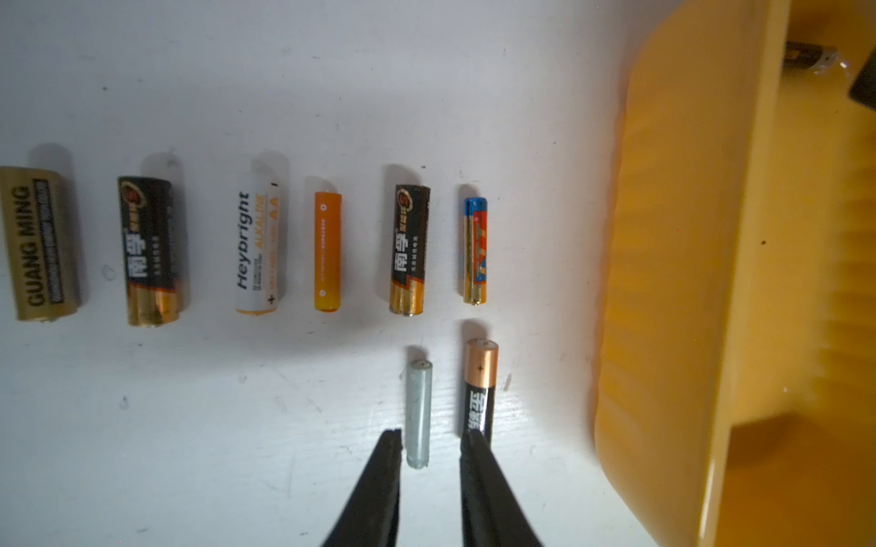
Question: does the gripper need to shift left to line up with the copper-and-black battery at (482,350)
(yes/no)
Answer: No.

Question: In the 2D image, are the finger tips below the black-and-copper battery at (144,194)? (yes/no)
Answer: Yes.

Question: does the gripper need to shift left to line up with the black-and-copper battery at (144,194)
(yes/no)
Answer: Yes.

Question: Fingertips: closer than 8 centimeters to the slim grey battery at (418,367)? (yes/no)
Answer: Yes.

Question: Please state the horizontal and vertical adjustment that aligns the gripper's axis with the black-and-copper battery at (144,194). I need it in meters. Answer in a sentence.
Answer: Aligning the claw with the black-and-copper battery at (144,194) in the gripper's frame takes 0.097 meters left and 0.062 meters up.

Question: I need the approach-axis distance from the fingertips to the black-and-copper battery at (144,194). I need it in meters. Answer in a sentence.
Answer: Counting only the direction the gripper points, the black-and-copper battery at (144,194) is ahead of the jaw tips by 0.040 meters.

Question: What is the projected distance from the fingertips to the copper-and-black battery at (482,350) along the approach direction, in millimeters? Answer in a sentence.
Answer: The forward offset of the copper-and-black battery at (482,350) from the gripper's fingertips along the gripper's axis is 39 millimeters.

